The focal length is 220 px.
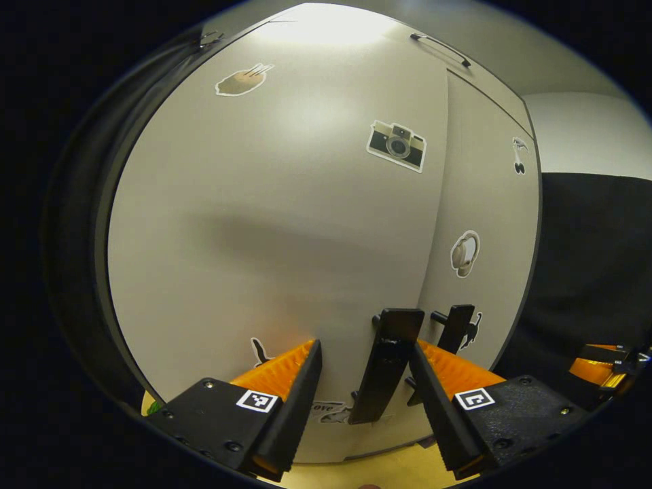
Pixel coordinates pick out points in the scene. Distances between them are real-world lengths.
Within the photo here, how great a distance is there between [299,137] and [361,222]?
0.08m

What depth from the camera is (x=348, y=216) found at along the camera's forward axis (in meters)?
0.14

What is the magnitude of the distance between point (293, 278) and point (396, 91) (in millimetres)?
200

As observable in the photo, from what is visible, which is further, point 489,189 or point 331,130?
point 489,189

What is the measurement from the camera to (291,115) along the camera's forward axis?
0.423ft

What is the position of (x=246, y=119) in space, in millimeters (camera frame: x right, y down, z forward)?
(-60, -98, 122)

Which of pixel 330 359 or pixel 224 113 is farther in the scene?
pixel 330 359

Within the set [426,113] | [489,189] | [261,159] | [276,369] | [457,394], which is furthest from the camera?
[489,189]

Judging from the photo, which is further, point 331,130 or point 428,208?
point 428,208

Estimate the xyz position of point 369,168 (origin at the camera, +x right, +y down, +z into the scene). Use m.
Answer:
(0.030, -0.063, 0.145)

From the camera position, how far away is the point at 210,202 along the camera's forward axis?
124 mm

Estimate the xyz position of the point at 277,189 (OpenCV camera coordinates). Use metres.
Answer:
(-0.032, -0.040, 0.133)

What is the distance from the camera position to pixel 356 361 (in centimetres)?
15.8

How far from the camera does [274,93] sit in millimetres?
123

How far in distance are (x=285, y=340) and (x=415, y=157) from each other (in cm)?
19.1

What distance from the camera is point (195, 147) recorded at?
4.57 inches

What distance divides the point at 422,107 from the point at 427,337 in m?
0.26

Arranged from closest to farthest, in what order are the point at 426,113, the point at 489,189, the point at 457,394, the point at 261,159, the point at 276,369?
1. the point at 457,394
2. the point at 276,369
3. the point at 261,159
4. the point at 426,113
5. the point at 489,189

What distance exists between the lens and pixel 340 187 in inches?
5.59

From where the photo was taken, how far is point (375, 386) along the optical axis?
0.12 metres

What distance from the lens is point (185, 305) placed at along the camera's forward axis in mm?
125

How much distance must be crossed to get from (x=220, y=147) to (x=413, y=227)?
158 mm

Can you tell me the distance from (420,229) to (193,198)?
6.68 inches
